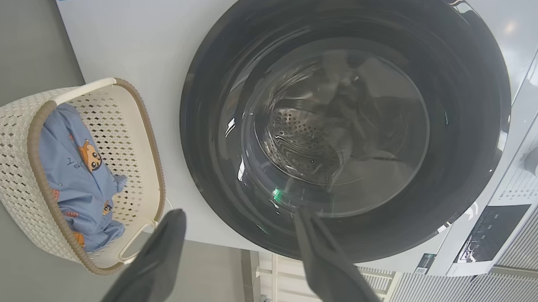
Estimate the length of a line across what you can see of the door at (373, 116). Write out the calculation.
Physical span ≈ 45.4 cm
Edges: (179, 116), (509, 116)
Apparent span = 509 - 179 = 330 px
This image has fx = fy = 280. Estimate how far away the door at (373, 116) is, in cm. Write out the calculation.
Distance = focal length * physical span / apparent span = 280 * 45.4 / 330 = 38.5 cm
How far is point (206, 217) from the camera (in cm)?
60.4
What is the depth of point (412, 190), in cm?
45.2
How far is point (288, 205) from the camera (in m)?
0.532
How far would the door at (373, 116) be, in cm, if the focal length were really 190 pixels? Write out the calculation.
Distance = focal length * physical span / apparent span = 190 * 45.4 / 330 = 26.1 cm
